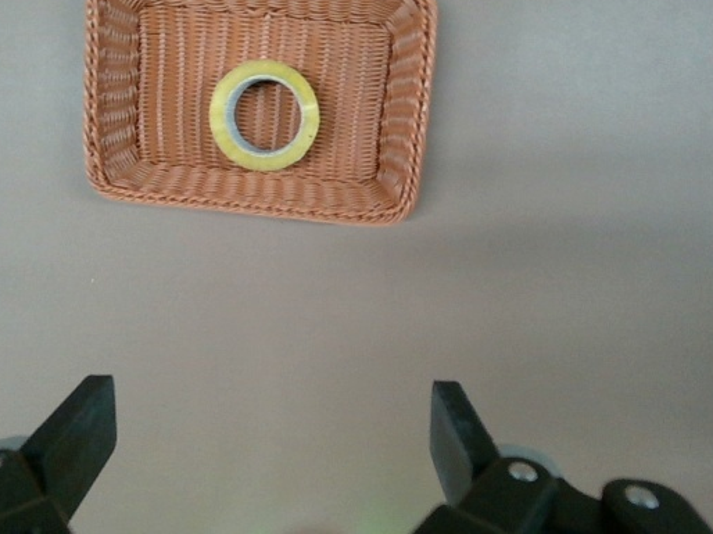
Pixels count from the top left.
Q1. In the wrist cam view, is the tape seen at (222, 118) up or down from where the gripper points, and by how much?
A1. Moving 120 millimeters up aligns it.

Q2. Distance the end effector must still advance to draw even with the tape seen at (222, 118)?
A2. 413 millimeters forward.

Q3. how far is the tape seen at (222, 118) off the gripper centerline, left or right?
A3. Approximately 80 millimeters left.

